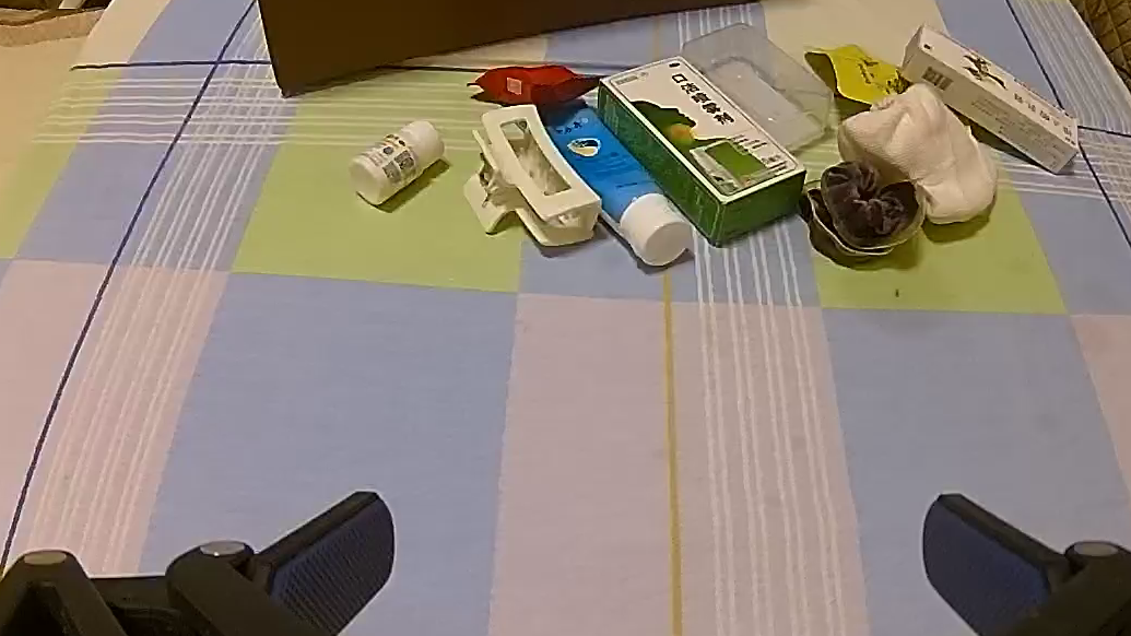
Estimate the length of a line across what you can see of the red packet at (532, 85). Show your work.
True span ≈ 7.3 cm
Edges: (474, 85), (595, 85)
Span in the image = 595 - 474 = 121 px
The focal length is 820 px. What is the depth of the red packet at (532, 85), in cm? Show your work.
Distance from the camera = focal length · true span / span in the image = 820 · 7.3 / 121 = 49.5 cm
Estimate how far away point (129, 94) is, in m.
0.449
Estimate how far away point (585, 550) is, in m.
0.330
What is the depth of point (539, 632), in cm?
30.5
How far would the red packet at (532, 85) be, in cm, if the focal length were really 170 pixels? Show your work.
Distance from the camera = focal length · true span / span in the image = 170 · 7.3 / 121 = 10.3 cm
